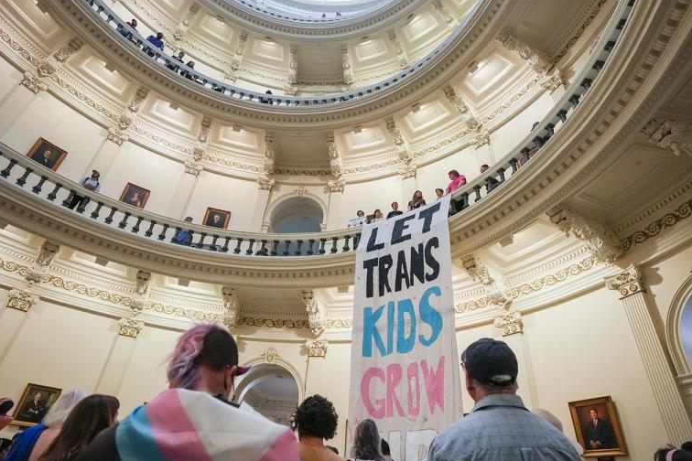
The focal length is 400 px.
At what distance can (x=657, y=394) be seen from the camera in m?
5.74

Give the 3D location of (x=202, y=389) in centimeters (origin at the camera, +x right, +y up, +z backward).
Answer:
(-48, -53, -137)

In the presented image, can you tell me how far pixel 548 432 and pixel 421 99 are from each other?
37.6 feet

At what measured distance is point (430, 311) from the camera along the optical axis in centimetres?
553

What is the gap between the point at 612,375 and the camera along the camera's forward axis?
21.0 ft

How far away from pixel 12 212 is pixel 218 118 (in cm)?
637

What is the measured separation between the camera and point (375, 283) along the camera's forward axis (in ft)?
21.6

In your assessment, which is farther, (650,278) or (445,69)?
(445,69)

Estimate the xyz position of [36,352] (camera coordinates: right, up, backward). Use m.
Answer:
(-6.50, -2.55, -8.67)

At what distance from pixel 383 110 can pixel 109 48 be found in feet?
26.4

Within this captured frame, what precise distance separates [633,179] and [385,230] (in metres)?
4.01

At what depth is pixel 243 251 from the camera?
36.4 feet

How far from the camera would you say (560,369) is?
7163mm

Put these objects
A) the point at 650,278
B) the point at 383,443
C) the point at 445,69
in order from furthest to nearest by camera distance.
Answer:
the point at 445,69
the point at 650,278
the point at 383,443

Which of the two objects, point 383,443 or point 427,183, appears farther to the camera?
point 427,183

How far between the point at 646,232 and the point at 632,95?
2.56 m

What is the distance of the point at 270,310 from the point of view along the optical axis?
11.0 metres

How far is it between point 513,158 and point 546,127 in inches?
32.7

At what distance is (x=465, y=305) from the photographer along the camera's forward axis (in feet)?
30.0

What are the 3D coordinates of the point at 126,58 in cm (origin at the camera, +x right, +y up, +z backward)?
(-630, 496, -1151)

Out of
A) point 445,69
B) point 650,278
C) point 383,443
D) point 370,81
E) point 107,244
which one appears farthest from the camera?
point 370,81

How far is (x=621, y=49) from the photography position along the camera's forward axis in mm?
4976

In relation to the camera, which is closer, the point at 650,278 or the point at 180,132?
the point at 650,278
